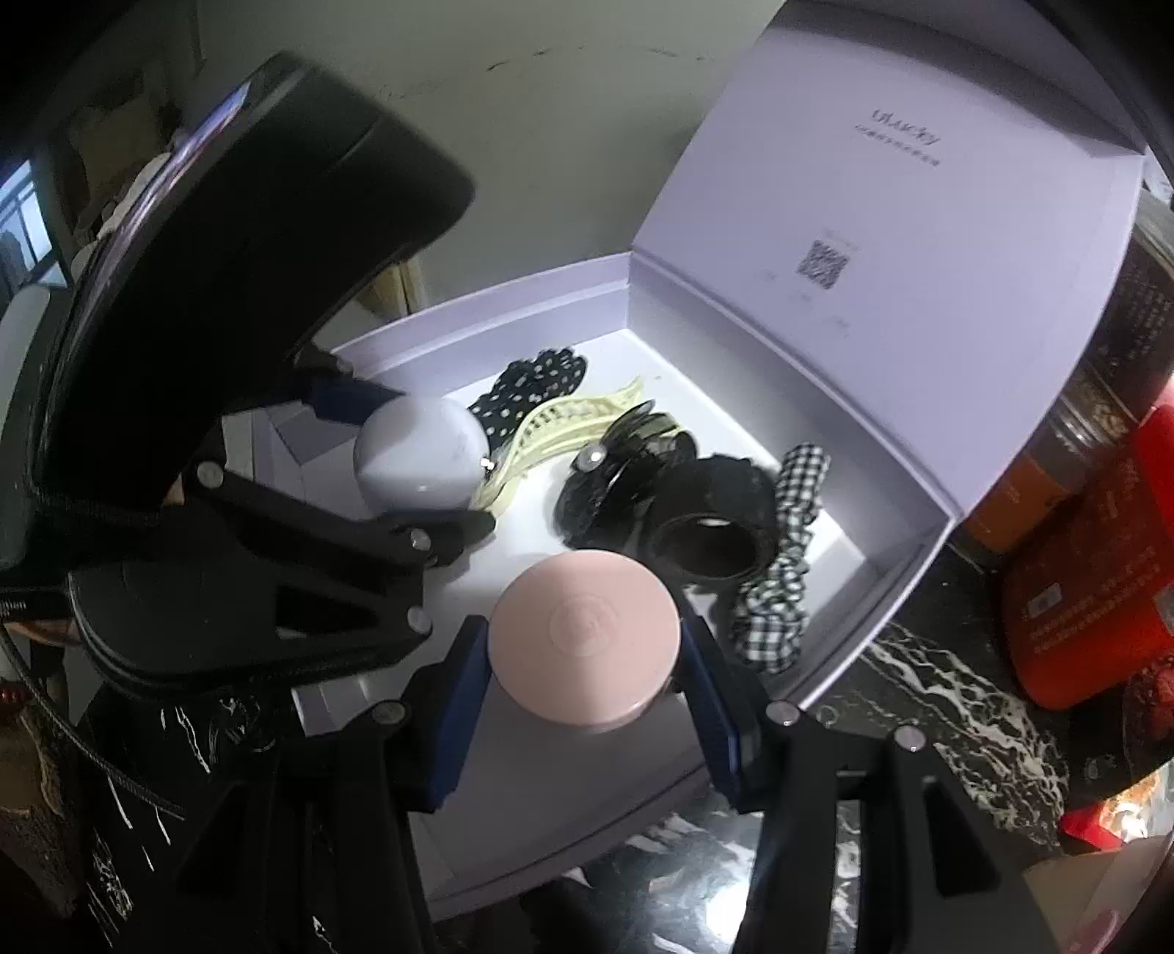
Would the round pink case make it through a 65 mm-wide passage?
A) No
B) Yes

B

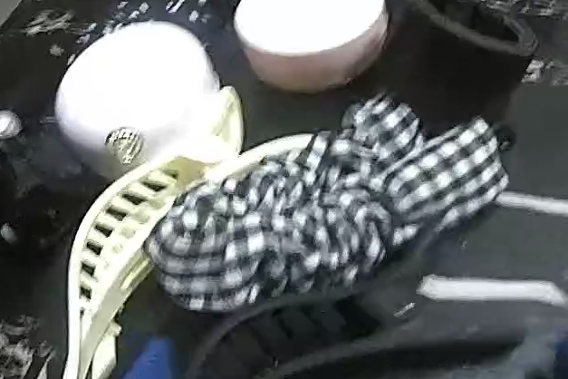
Would the black-and-white checked scrunchie make it through a 80 mm-wide passage?
A) Yes
B) No

A

